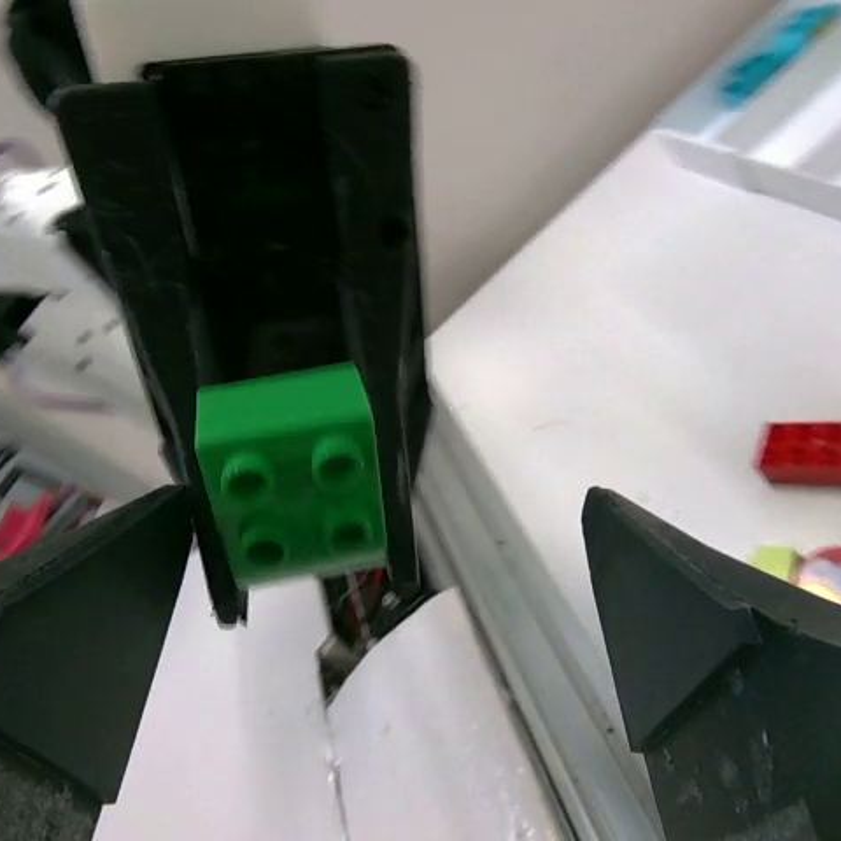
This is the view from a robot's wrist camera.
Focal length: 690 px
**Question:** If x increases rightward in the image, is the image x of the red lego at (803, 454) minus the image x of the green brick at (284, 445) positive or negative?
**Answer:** positive

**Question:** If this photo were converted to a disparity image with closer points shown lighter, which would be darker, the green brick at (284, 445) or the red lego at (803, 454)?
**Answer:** the red lego

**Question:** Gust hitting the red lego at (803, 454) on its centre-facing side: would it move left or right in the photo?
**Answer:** right

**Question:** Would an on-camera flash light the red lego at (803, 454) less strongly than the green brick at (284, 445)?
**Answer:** yes

